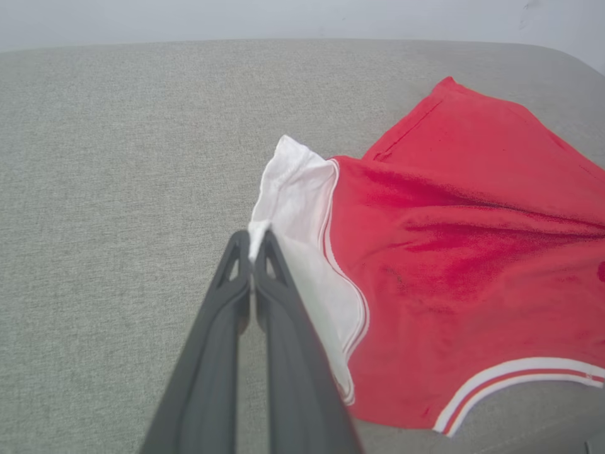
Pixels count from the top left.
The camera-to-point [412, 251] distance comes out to 9.7 inches.
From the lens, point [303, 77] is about 14.0 inches away.
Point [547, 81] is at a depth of 18.3 inches.
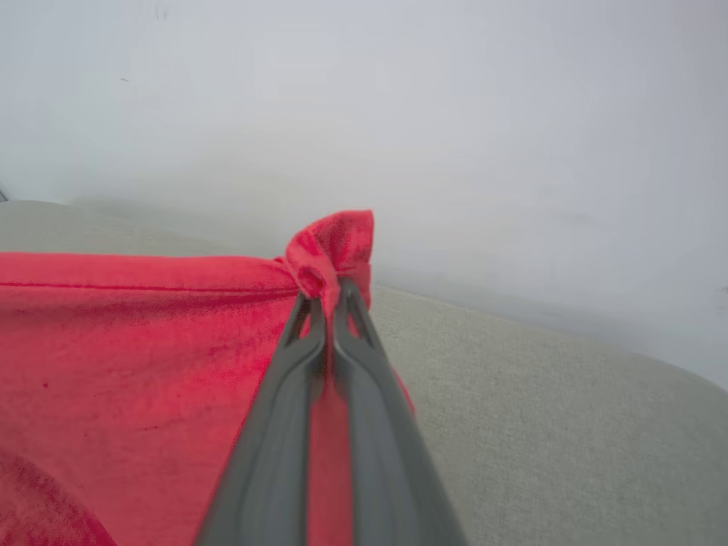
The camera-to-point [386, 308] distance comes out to 16.8 inches.
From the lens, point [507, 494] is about 11.7 inches away.
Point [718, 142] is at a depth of 14.2 inches.
